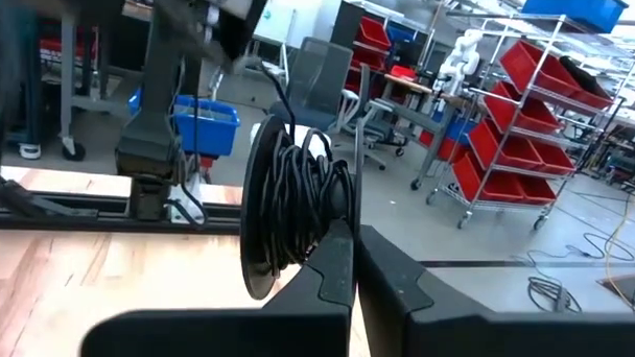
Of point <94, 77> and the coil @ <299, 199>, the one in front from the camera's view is the coil @ <299, 199>.
